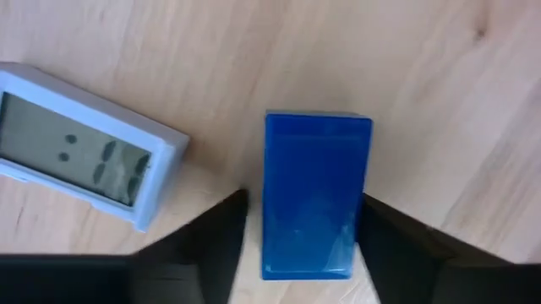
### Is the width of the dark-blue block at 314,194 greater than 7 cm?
no

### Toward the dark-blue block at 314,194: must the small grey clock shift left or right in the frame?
right

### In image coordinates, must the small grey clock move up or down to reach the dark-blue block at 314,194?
down

